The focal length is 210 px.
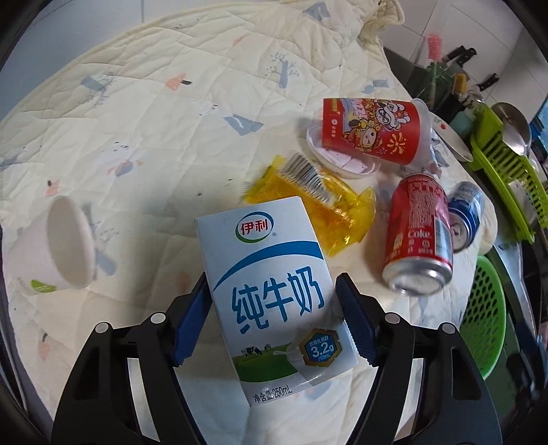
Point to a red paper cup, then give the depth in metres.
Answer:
[373,130], 0.179 metres

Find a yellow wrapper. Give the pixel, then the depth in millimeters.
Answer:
[328,209], 149 millimeters

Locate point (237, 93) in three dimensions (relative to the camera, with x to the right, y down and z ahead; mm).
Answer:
(-49, -164, 234)

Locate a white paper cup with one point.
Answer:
[58,246]

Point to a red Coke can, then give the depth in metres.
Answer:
(421, 236), 0.133 metres

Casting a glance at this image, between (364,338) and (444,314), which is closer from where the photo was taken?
(364,338)

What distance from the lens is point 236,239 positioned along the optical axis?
10.7 cm

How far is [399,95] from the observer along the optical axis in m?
0.326

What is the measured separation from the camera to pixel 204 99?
21.8cm

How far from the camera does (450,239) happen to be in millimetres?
131

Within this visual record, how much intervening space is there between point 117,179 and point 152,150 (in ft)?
0.161

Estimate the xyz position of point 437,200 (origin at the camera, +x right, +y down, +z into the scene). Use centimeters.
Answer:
(14.3, -1.8, 14.7)

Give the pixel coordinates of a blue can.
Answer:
(465,212)

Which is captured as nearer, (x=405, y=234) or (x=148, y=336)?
(x=148, y=336)

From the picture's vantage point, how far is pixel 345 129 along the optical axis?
18.8cm

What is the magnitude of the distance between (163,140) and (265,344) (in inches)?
8.56

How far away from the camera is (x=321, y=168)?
0.724 feet

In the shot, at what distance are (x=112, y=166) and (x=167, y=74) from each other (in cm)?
13.6

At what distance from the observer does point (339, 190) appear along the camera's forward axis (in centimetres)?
15.4

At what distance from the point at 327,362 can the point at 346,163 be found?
206 millimetres

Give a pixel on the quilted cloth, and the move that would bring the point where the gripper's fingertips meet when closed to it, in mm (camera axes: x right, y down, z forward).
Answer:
(153,120), offset (-142, -152, 66)

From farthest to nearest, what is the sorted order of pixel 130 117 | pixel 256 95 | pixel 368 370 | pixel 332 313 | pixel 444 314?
pixel 256 95
pixel 130 117
pixel 444 314
pixel 368 370
pixel 332 313

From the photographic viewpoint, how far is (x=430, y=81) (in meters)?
0.419
